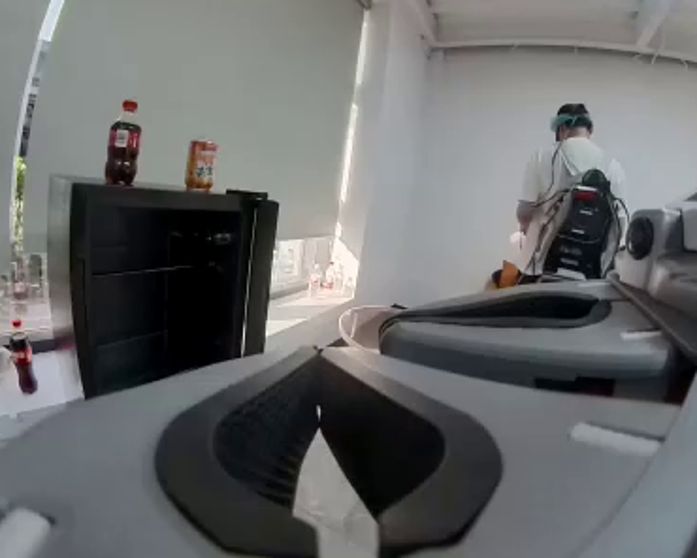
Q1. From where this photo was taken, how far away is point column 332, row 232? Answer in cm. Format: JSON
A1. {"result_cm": 195.5}

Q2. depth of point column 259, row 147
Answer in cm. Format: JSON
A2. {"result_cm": 119.7}

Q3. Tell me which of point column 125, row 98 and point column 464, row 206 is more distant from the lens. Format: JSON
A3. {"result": "point column 464, row 206"}

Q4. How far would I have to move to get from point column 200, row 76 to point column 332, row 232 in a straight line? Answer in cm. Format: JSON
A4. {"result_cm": 130.1}

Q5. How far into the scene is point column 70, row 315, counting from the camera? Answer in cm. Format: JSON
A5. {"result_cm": 34.6}

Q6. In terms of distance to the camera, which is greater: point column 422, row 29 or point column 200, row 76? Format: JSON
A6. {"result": "point column 422, row 29"}

